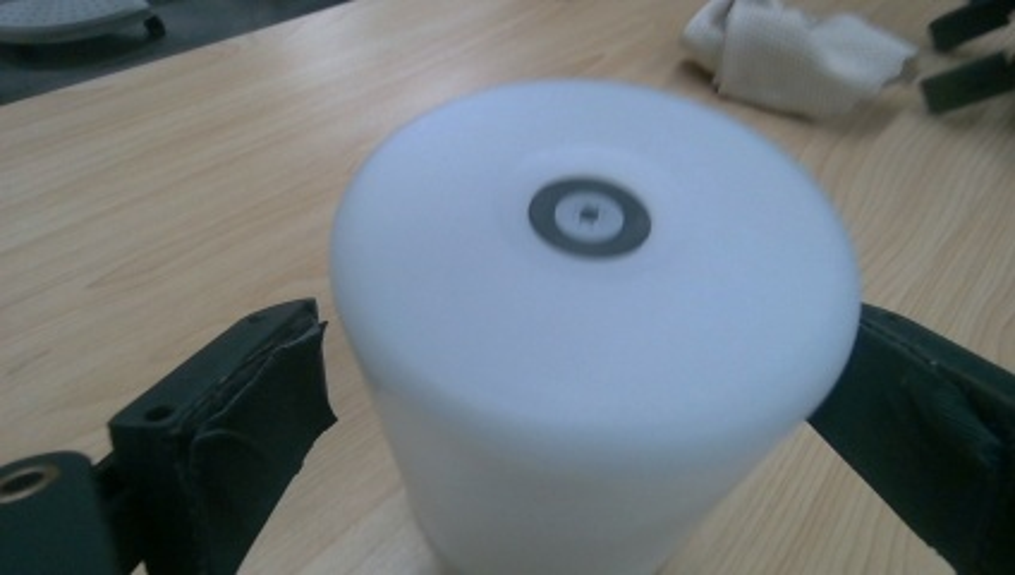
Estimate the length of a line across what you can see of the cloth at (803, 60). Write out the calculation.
Physical span ≈ 12.0 cm
Edges: (682, 37), (896, 78)
Span in pixels = √((896 - 682)² + (78 - 37)²) = 218 px
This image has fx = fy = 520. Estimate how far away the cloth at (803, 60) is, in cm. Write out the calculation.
Depth = focal length × physical span / span in pixels = 520 × 12.0 / 218 = 28.6 cm
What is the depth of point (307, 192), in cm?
26.0
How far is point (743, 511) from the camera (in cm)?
16.7
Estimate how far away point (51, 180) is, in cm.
26.1
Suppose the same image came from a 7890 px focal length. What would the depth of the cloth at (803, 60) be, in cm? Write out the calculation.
Depth = focal length × physical span / span in pixels = 7890 × 12.0 / 218 = 434.3 cm
